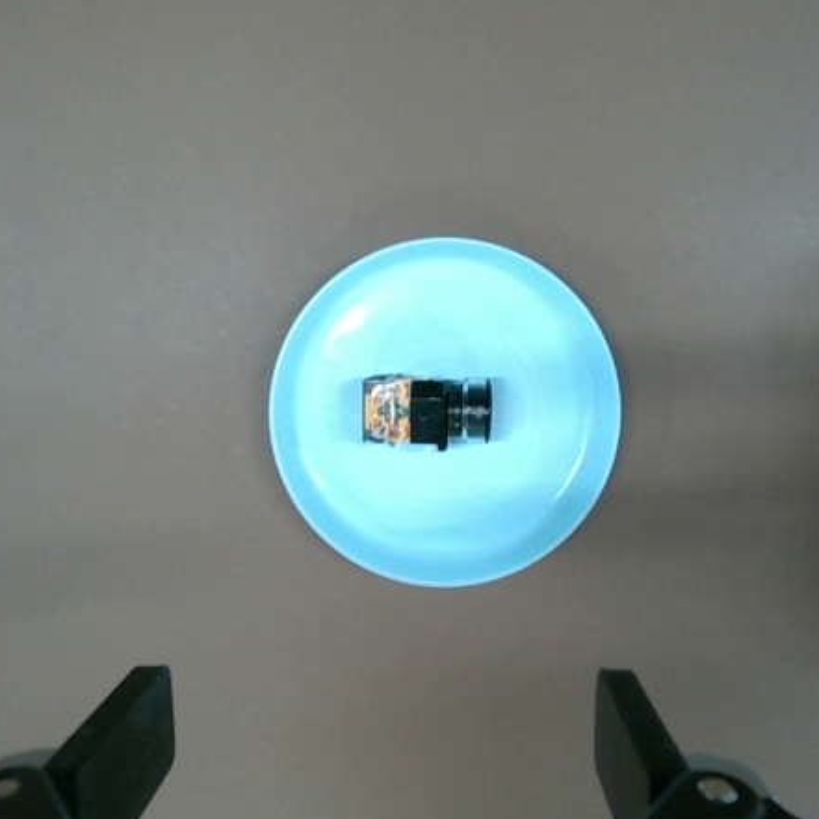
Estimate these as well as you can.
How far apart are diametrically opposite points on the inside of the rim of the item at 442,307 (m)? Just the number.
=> 0.175
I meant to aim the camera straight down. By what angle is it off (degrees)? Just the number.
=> 7
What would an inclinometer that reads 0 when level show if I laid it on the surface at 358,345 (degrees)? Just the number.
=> 4
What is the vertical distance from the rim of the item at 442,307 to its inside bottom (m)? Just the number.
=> 0.011
